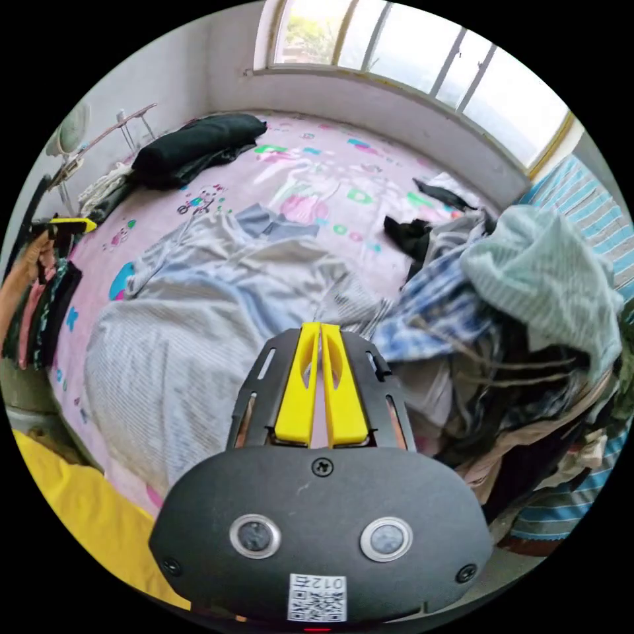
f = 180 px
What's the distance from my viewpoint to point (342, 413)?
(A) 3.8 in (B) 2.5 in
(B) 2.5 in
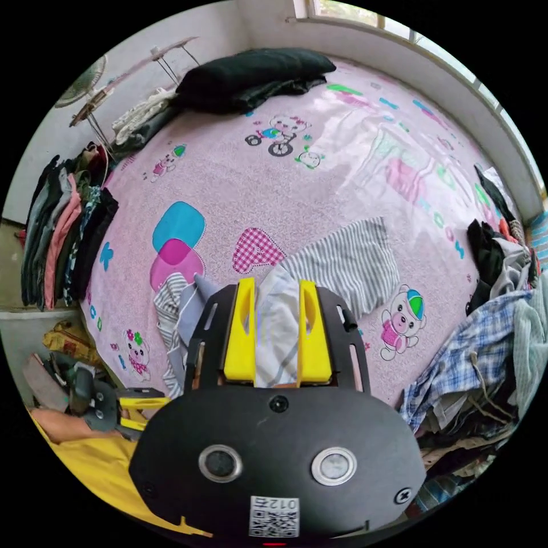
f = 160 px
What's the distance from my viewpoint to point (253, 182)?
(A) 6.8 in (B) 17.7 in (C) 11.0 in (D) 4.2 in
(C) 11.0 in
